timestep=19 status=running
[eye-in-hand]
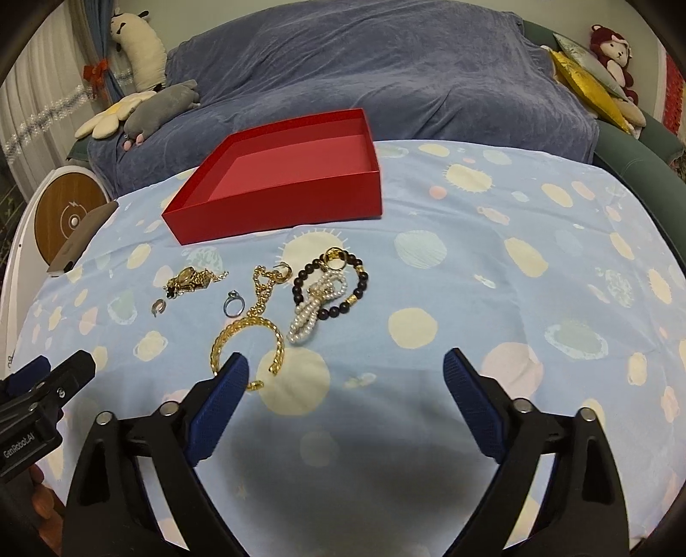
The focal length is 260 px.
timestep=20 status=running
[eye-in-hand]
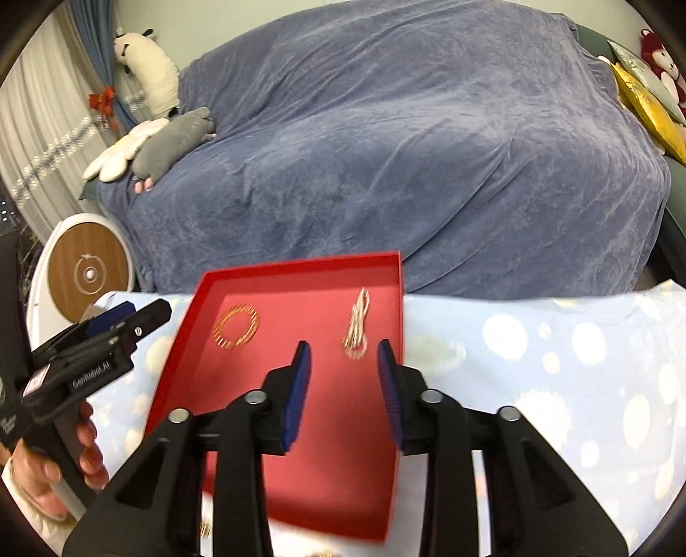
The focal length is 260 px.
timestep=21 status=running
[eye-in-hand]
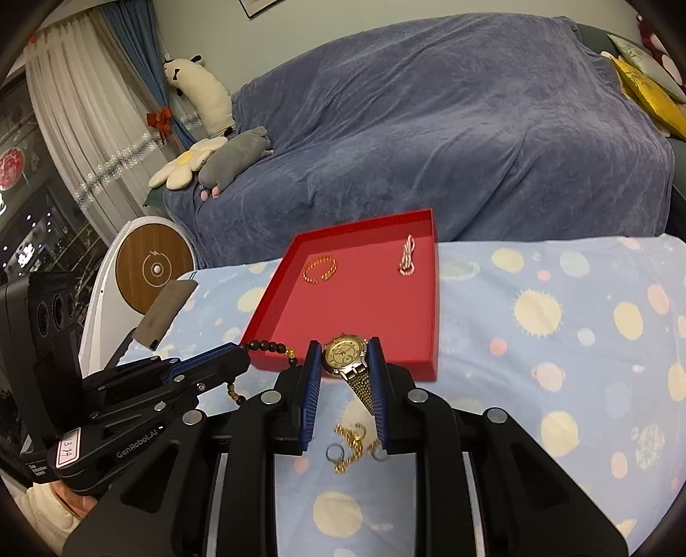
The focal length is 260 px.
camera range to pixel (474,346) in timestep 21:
25cm
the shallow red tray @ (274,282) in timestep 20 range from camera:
30cm
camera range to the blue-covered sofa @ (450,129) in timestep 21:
69cm
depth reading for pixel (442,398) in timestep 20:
7cm
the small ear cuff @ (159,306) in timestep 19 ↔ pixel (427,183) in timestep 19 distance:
33cm
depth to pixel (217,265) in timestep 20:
91cm
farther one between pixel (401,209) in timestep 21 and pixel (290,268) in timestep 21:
Pixel (401,209) in timestep 21
